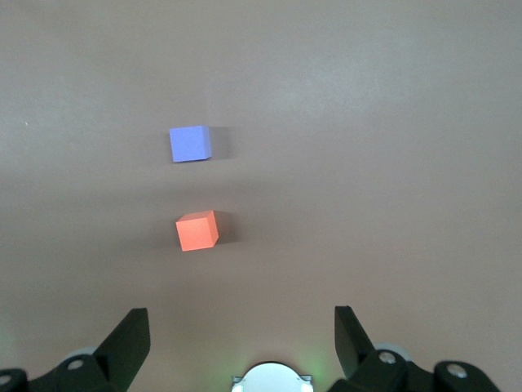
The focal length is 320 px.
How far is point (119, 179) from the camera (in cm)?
65.1
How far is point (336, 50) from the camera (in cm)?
57.8
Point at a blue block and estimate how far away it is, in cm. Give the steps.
Position in the image: (189, 140)
Edges: (171, 145), (210, 141)
Span in the image = sqrt((210 - 171)^2 + (145 - 141)^2) = 39 px
True span ≈ 6.9 cm
Distance from the camera = focal length * true span / span in the image = 320 * 6.9 / 39 = 56.6 cm
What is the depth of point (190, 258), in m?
0.683
